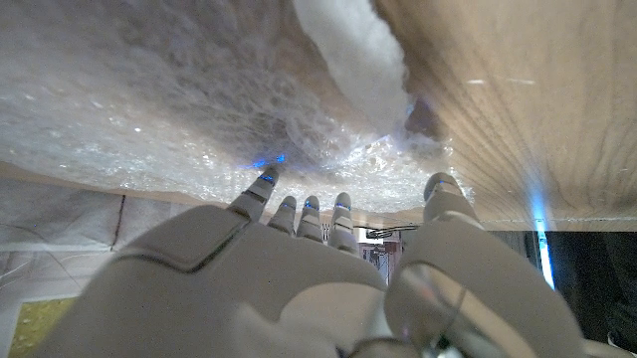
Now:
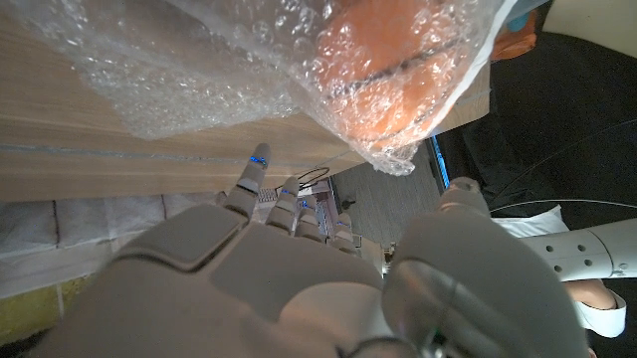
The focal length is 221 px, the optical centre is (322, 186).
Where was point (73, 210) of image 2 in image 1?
[139, 209]
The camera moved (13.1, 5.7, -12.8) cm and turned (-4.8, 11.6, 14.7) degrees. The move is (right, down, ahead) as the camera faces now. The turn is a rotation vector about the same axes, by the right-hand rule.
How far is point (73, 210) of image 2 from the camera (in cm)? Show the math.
In image 1: (139, 209)
Lens distortion: small
Without the rotation = (139, 209) rotated by (4.8, -11.6, -14.7) degrees = (65, 255)
Parallax in y = 255 - 210 = 45 px
Pixels from centre = 255 - 186 = 69 px
Depth = (focal length * move down - pixels from centre * move ahead) / parallax = (221 * 5.7 - 69 * (-12.8)) / 45 = (1259.7 - (-883.2)) / 45 = 2142.9 / 45 = 47.6 cm
